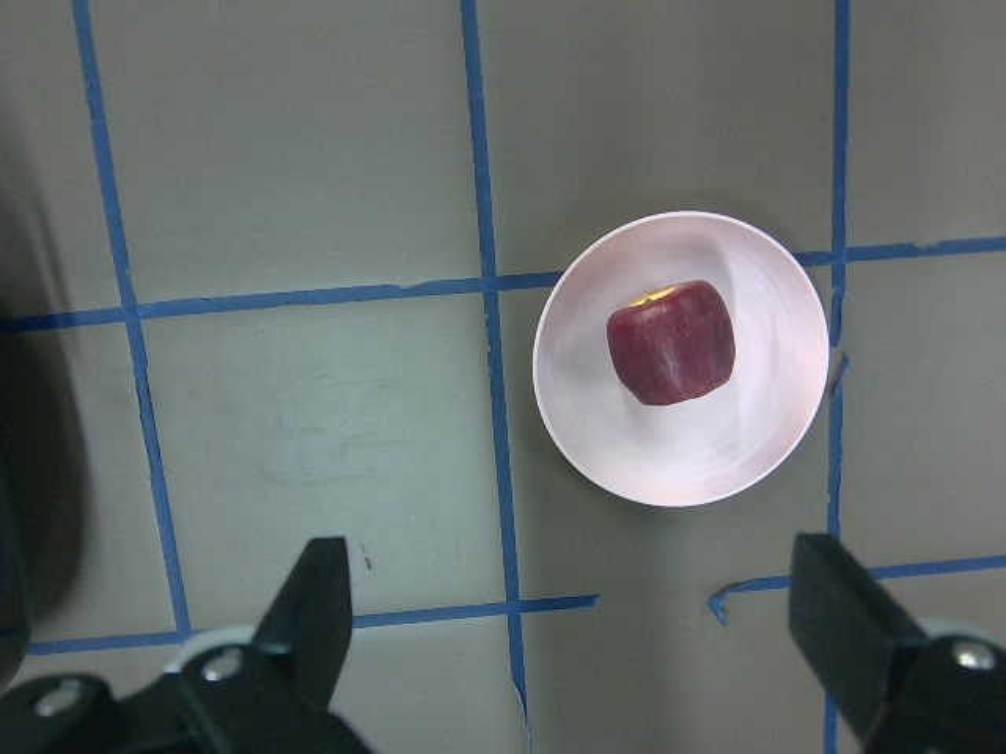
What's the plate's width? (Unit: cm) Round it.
Looks like 20 cm.
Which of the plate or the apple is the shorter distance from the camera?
The apple.
